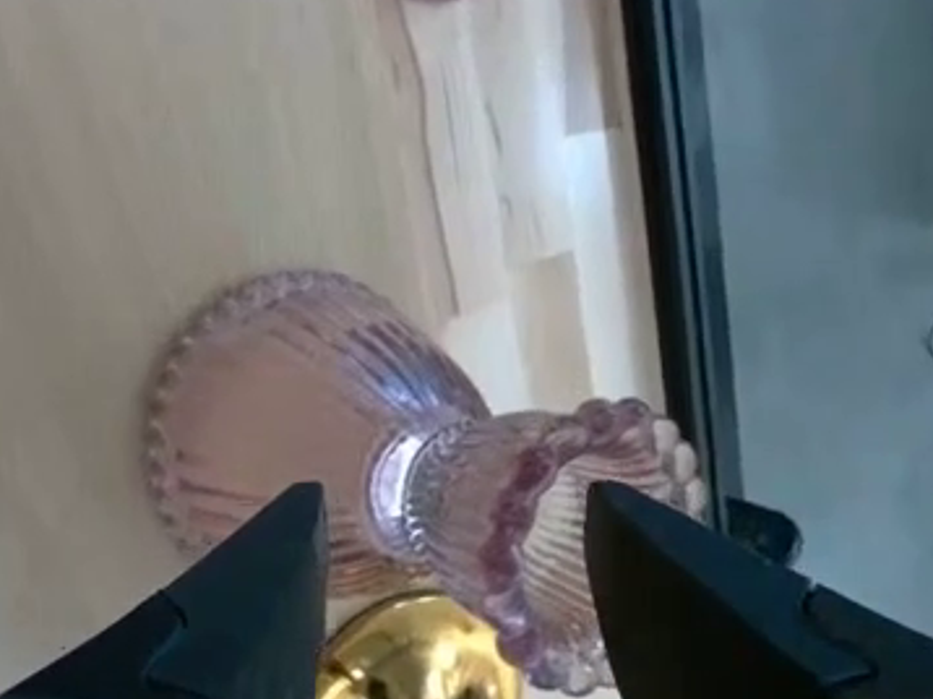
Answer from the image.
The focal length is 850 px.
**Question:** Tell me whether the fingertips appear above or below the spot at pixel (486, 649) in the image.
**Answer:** above

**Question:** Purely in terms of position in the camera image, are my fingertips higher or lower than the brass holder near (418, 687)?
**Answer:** higher

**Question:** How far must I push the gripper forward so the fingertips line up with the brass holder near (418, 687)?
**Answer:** about 5.9 cm

